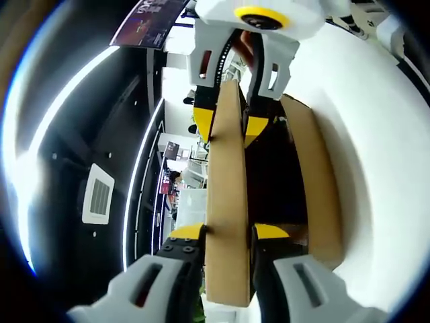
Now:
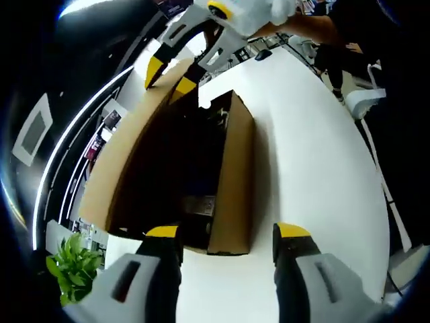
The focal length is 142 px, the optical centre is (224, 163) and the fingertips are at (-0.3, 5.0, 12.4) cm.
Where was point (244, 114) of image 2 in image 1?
[301, 110]
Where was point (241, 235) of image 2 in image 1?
[337, 243]
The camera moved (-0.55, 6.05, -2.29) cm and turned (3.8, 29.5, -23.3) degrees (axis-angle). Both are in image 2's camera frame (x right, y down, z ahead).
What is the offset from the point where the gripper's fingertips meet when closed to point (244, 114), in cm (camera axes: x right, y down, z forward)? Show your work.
In image 1: (301, 110)
Lens distortion: noticeable, but triangulation still works here
Without the rotation = (301, 110) rotated by (-3.8, -29.5, 23.3) degrees = (233, 143)
Parallax in y = 143 - 114 = 29 px
Pixels from centre = 143 - 163 = -20 px
Depth = (focal length × move down - pixels from centre × move ahead) / parallax = (142 × 6.05 - (-20) × (-2.29)) / 29 = (859.1 - 45.8) / 29 = 813.3 / 29 = 28.0 cm
Right of the camera ≈ 4.2 cm
Down from the camera ≈ -10.0 cm
From the fingertips = (right, down, depth) - fingertips = (4.2, -10.0, 28.0) - (-0.3, 5.0, 12.4) = (4.5, -15.0, 15.6) cm
Would the fingertips close on that exact spot? no
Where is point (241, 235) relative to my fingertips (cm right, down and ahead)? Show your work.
In image 1: (337, 243)
Lens distortion: too large to triangulate
Depth ≈ 16.9 cm
Right of the camera ≈ 2.2 cm
Down from the camera ≈ 9.5 cm
From the fingertips = (right, down, depth) - fingertips = (2.2, 9.5, 16.9) - (-0.3, 5.0, 12.4) = (2.5, 4.5, 4.5) cm
Would the fingertips close on that exact spot? no
